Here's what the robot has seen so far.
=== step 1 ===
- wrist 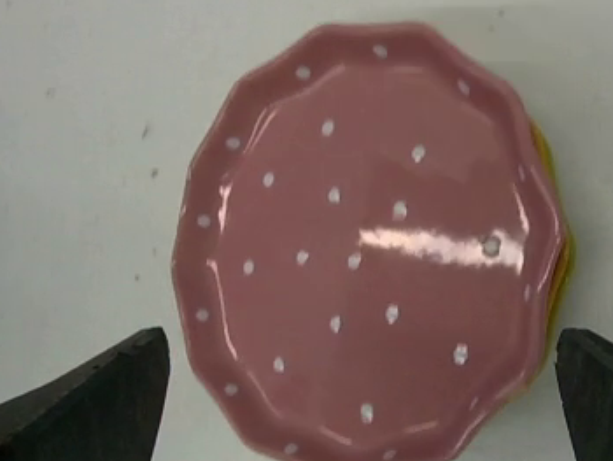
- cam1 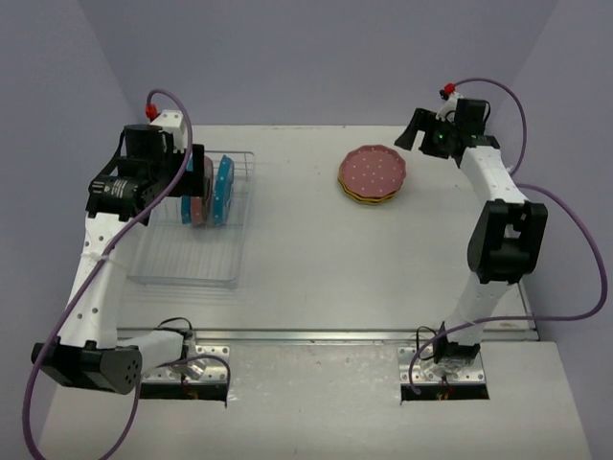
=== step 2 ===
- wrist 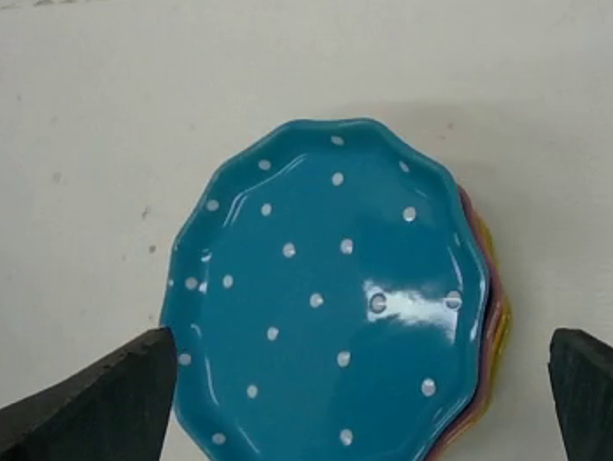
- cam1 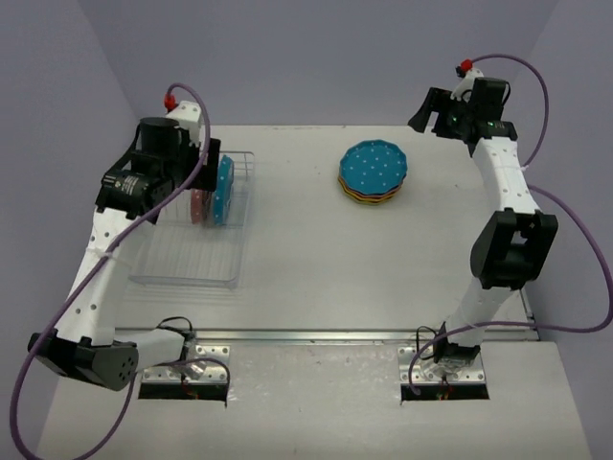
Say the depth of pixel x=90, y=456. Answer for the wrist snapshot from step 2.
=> 4.2 in.
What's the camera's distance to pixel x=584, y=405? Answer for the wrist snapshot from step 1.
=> 4.9 in.
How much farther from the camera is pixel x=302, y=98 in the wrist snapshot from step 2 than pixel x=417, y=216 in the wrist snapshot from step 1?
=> 7.4 in.
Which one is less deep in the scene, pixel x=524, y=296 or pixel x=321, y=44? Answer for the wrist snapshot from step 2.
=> Pixel x=524, y=296.
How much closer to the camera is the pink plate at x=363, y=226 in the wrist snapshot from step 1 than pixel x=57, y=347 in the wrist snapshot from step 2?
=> 8.7 in.
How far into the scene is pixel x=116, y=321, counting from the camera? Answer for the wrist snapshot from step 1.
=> 16.9 in.
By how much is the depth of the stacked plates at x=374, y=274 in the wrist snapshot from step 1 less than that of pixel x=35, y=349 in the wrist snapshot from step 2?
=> 9.2 in.
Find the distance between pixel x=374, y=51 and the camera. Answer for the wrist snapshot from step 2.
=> 17.5 in.
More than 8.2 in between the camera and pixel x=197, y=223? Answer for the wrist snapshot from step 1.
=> Yes.
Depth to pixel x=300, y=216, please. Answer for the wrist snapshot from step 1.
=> 11.8 in.
